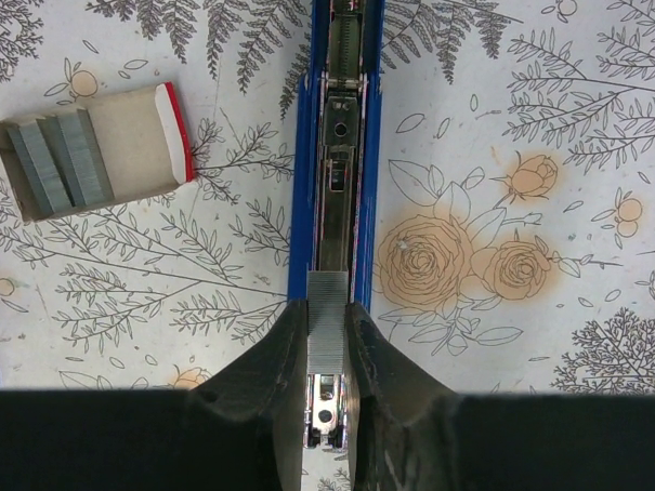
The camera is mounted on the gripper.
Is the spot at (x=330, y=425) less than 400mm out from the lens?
yes

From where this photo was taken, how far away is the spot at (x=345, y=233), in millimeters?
162mm, roughly.

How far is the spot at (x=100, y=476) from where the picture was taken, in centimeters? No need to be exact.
About 3cm.

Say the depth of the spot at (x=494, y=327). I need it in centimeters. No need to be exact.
Roughly 21cm.

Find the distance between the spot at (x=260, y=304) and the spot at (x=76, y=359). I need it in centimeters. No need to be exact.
My estimate is 9cm.

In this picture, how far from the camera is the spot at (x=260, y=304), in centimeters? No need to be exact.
That's 20cm.

